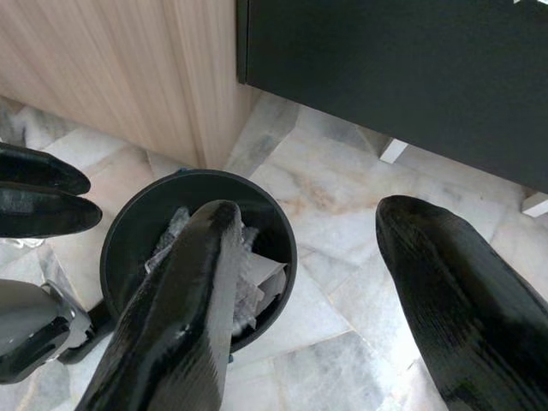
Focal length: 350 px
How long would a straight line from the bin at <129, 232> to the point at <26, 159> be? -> 391 millimeters
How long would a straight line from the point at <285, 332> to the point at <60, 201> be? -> 625 millimeters
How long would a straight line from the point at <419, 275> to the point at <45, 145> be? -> 1001 millimeters
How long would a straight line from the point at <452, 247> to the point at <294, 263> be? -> 479 millimeters
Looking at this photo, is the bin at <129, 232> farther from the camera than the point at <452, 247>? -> yes
